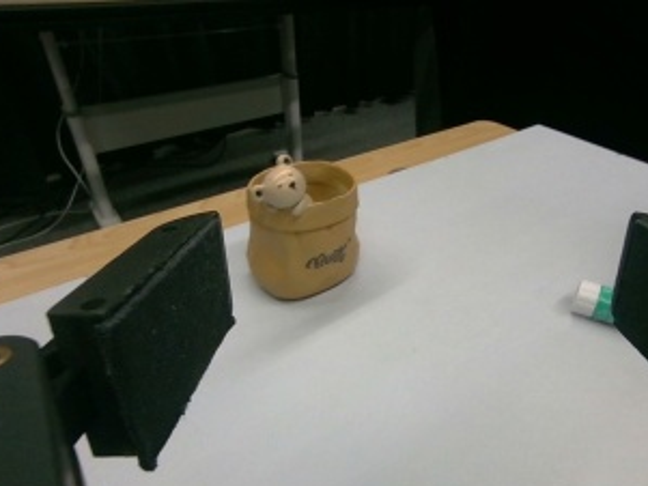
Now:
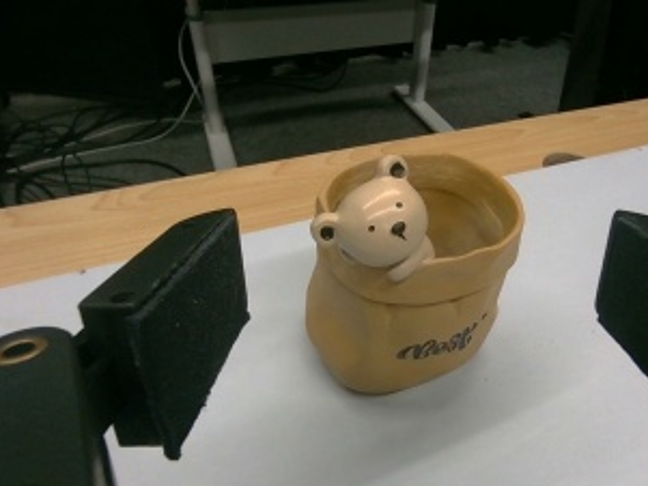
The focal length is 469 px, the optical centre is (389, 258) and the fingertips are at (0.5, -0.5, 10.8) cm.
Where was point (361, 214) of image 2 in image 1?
[274, 182]
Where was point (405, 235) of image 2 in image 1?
[296, 187]
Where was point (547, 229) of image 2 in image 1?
[391, 208]
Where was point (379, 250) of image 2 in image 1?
[285, 196]
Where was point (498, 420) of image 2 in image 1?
[372, 298]
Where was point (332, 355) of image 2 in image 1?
[267, 275]
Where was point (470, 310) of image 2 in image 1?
[339, 234]
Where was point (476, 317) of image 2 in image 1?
[345, 239]
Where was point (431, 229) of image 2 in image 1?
[309, 192]
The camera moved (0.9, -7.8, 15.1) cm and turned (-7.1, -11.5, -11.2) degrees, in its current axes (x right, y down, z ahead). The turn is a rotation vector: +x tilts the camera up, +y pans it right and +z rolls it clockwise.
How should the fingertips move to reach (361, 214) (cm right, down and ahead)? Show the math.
In image 1: (274, 182)
Lens distortion: small
Corrected for the turn = (274, 182) rotated by (7.1, 11.5, 11.2) degrees = (390, 112)
Parallax in y = 112 − 214 = -102 px
Pixels from centre = 112 − 258 = -146 px
Depth = (focal length × move down − pixels from centre × move ahead) ÷ parallax = (469 × (-7.8) − (-146) × 15.1) ÷ (-102) = (-3658.2 − (-2204.6)) ÷ (-102) = -1453.6 ÷ (-102) = 14.3 cm
Right of the camera = (x − centre x) × depth ÷ focal length = (361 − 389) × 14.3 ÷ 469 = -0.9 cm
Down from the camera = (y − centre y) × depth ÷ focal length = (214 − 258) × 14.3 ÷ 469 = -1.3 cm
From the fingertips = (right, down, depth) − fingertips = (-0.9, -1.3, 14.3) − (0.5, -0.5, 10.8) = (-1.4, -0.8, 3.5) cm
Would closing now pinch that exact spot? no
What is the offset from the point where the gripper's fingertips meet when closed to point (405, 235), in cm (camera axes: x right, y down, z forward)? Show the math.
In image 1: (296, 187)
Lens distortion: small
Corrected for the turn = (296, 187) rotated by (7.1, 11.5, 11.2) degrees = (411, 120)
Parallax in y = 120 − 235 = -115 px
Pixels from centre = 120 − 258 = -138 px
Depth = (focal length × move down − pixels from centre × move ahead) ÷ parallax = (469 × (-7.8) − (-138) × 15.1) ÷ (-115) = (-3658.2 − (-2083.8)) ÷ (-115) = -1574.4 ÷ (-115) = 13.7 cm
Right of the camera = (x − centre x) × depth ÷ focal length = (405 − 389) × 13.7 ÷ 469 = 0.5 cm
Down from the camera = (y − centre y) × depth ÷ focal length = (235 − 258) × 13.7 ÷ 469 = -0.7 cm
From the fingertips = (right, down, depth) − fingertips = (0.5, -0.7, 13.7) − (0.5, -0.5, 10.8) = (0.0, -0.2, 2.9) cm
Would closing now pinch that exact spot? no
